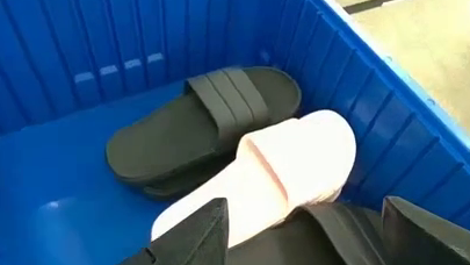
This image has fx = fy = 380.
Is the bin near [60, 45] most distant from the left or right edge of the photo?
Right.
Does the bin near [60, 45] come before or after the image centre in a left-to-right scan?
Before.
